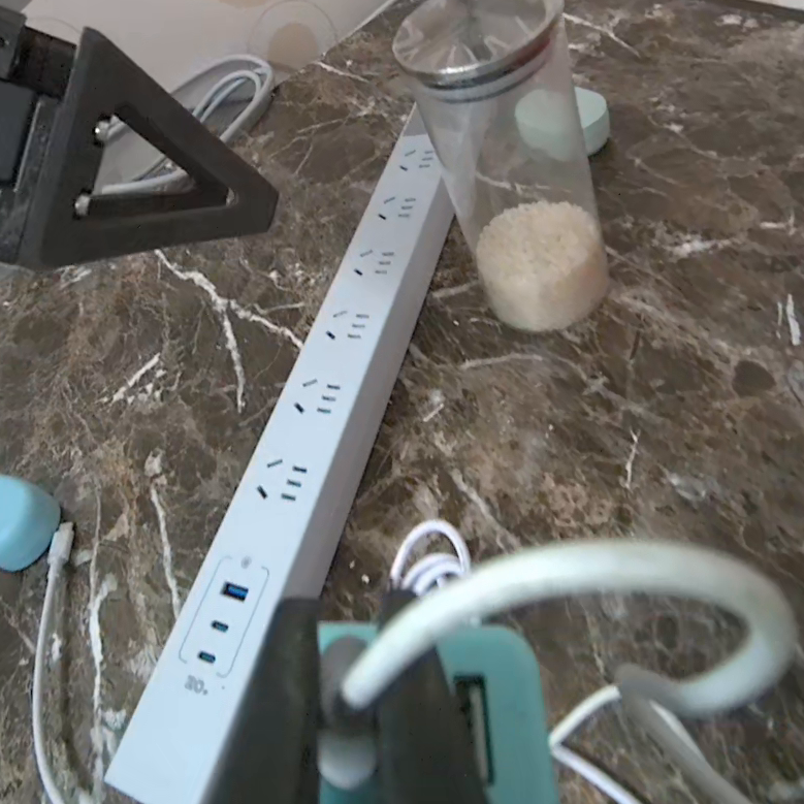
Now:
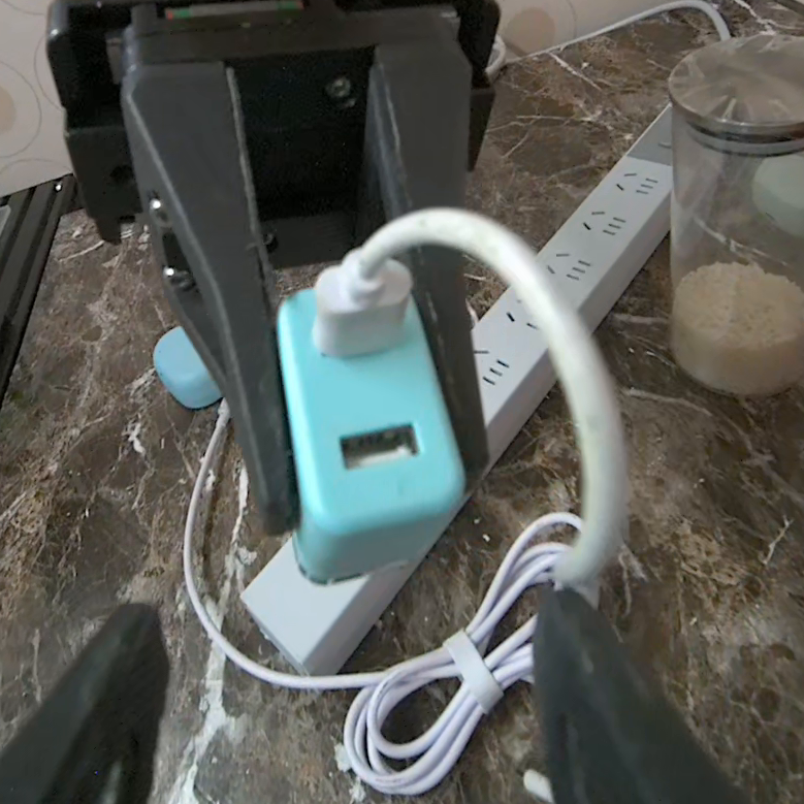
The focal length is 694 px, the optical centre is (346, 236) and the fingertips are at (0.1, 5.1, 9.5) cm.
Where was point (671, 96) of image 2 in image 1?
[401, 63]
